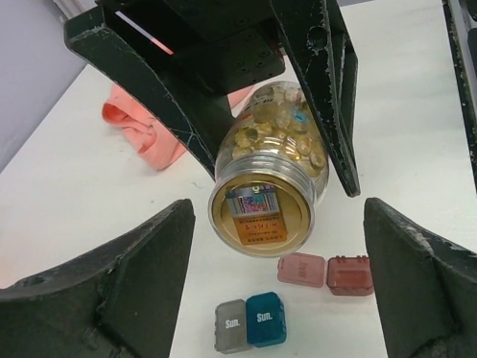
Is the closest approach of the TCP's axis to the jar within 2in?
yes
depth from camera for the grey box at (231, 326)
Give it in inches. Roughly is fine. Number only.
12
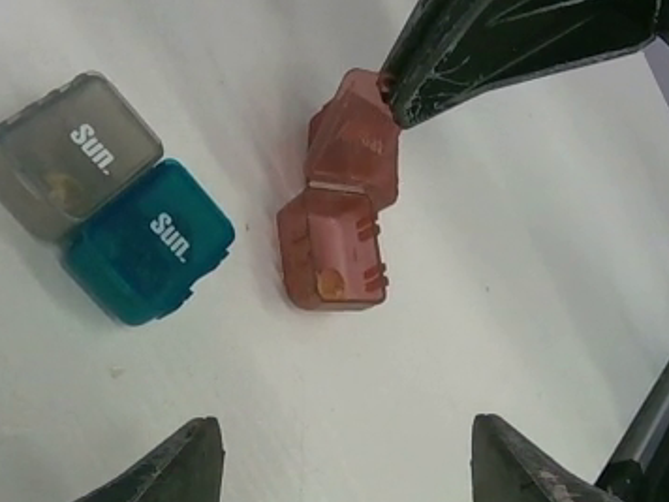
Is the closest approach of the TCP's axis to the grey container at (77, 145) within 2in?
no
depth from camera for the grey container
Give it in inches. Roughly is fine. Number only.
7
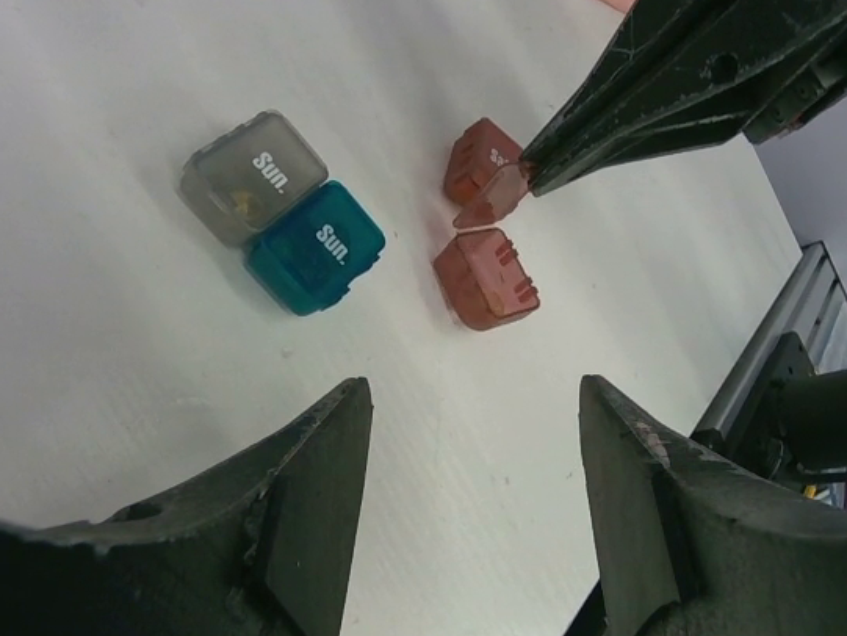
Is the closest approach of the TCP's axis to the grey container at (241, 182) within 2in?
no
depth from camera for the grey container
Give it in inches. Roughly is fine. Number only.
7
